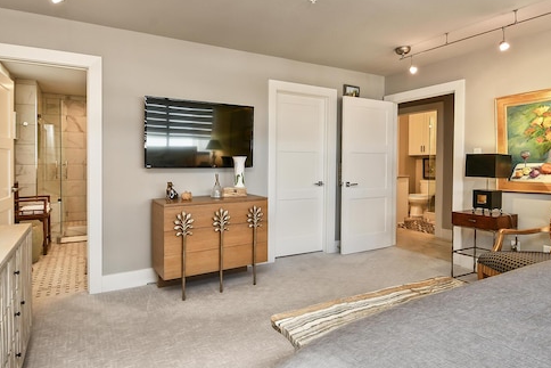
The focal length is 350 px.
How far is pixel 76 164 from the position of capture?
6.12m

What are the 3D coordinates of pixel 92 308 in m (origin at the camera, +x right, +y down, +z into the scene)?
(-1.51, 1.02, 2.85)

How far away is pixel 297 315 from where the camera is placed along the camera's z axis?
166 cm

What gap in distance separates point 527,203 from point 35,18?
482 centimetres

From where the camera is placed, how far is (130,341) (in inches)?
91.0

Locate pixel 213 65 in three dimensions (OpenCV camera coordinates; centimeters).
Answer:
(-67, -126, 378)

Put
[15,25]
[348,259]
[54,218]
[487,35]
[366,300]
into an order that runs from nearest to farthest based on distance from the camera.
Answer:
1. [366,300]
2. [15,25]
3. [487,35]
4. [348,259]
5. [54,218]

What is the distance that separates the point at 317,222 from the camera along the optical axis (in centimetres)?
471

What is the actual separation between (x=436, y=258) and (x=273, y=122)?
270 cm

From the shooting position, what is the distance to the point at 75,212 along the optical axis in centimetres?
614

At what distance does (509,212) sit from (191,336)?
3.35 m

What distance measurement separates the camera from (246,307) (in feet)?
9.58

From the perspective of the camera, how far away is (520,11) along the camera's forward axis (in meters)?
3.04

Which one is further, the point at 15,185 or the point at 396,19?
the point at 15,185

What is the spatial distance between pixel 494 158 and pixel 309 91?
2.15m

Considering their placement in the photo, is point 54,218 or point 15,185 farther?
point 54,218

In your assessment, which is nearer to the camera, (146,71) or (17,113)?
(146,71)

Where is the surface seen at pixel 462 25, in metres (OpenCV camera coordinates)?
(1.70, -1.44, 3.32)

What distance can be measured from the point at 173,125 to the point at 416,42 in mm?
2630

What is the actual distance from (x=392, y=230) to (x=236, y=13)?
361 cm

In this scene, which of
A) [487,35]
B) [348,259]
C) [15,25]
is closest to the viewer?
[15,25]

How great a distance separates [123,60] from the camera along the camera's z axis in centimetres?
332

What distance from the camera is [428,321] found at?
2.95 feet
